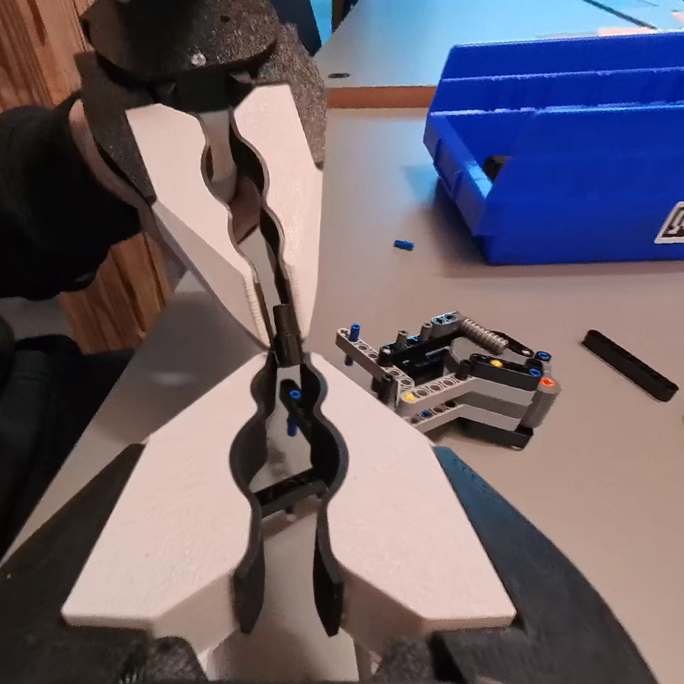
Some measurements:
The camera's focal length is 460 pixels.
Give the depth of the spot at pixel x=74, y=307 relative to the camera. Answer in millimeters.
893
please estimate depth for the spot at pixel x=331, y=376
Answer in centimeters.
11.8
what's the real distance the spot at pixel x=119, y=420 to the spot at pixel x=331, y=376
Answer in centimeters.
16.7
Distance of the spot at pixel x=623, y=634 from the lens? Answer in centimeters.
6.2
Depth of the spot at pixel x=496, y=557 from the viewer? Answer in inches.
2.8
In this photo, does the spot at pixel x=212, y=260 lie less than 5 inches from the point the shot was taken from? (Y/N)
N
